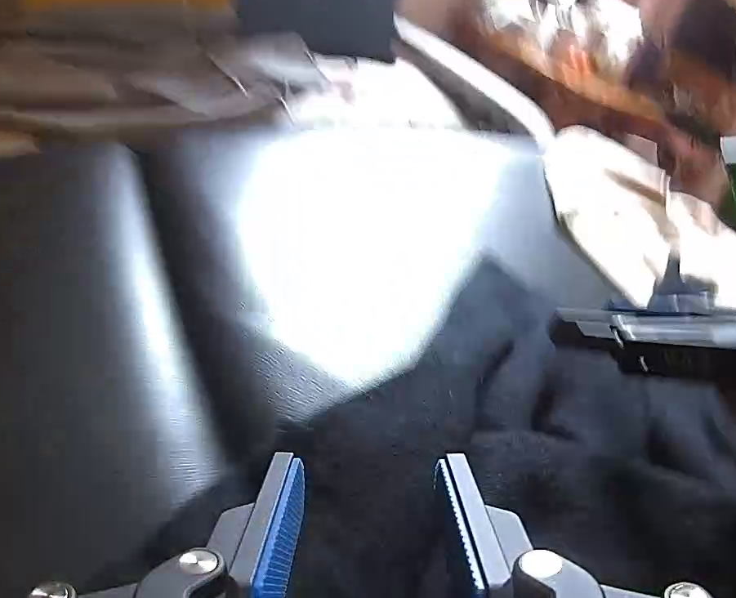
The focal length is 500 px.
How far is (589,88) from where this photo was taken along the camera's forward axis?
1083mm

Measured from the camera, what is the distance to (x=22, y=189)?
0.307m

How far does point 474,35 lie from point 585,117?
15.96 inches

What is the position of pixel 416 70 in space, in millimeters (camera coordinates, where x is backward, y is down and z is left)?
(-920, -452, -95)

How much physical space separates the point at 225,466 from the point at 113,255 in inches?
6.27

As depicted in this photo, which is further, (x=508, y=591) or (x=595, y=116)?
(x=595, y=116)

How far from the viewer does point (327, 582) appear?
18.1 cm

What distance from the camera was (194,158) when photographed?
381 mm

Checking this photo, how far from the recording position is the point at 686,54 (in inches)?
65.41

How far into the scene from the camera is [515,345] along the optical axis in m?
0.313

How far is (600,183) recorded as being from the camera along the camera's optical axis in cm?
55.9

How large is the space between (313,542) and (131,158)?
1.076 feet

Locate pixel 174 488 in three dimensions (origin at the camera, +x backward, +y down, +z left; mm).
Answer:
(-197, 82, 85)

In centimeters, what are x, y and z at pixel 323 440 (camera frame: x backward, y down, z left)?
(-23.0, 6.7, 2.1)

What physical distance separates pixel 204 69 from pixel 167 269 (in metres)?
0.532

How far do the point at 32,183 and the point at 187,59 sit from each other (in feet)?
1.563

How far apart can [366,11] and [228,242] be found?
81.4cm

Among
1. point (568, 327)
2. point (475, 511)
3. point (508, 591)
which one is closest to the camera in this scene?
point (508, 591)

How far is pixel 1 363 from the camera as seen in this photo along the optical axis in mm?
209

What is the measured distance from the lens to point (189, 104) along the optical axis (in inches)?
24.05

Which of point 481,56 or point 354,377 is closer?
point 354,377

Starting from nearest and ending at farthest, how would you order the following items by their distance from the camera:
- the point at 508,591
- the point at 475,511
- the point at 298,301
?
the point at 508,591, the point at 475,511, the point at 298,301

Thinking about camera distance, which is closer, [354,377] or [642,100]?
[354,377]
